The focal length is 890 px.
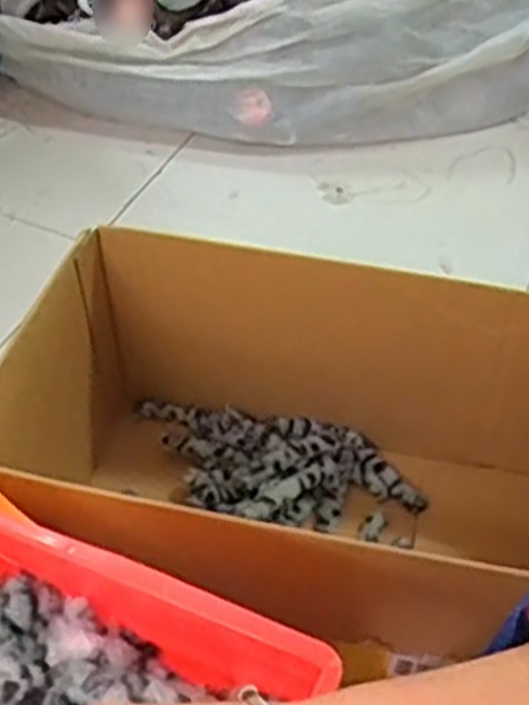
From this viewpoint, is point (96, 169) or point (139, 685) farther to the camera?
point (96, 169)

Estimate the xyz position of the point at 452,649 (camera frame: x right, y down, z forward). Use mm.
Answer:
(150, 235, 717)

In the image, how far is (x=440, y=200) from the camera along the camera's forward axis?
127.3cm

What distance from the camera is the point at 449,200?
1.273m

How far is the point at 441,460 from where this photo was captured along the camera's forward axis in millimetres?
998

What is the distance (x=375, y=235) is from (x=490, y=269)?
0.170m

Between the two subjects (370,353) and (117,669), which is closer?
(117,669)

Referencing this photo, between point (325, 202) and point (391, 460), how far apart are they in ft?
1.459

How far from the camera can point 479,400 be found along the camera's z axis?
2.992ft

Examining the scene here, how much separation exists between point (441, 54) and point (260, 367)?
1.874 feet

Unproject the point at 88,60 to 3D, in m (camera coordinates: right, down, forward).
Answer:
(-0.259, -0.431, 1.295)

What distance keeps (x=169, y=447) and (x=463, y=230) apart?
52.8 cm

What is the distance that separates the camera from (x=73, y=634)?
50.8 centimetres

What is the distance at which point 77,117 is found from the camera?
1403mm

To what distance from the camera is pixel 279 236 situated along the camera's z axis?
1.265 meters

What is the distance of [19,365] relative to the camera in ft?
2.618

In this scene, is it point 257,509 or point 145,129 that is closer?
point 257,509

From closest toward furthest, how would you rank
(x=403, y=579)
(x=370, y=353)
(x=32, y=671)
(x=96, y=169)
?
(x=32, y=671), (x=403, y=579), (x=370, y=353), (x=96, y=169)

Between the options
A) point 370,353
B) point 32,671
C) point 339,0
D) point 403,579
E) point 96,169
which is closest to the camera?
point 32,671

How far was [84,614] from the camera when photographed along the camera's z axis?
0.524m

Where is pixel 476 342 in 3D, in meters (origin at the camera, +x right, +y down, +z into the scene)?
(0.205, -0.010, 0.849)

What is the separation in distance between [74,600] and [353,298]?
0.448m

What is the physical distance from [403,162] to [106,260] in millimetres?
570
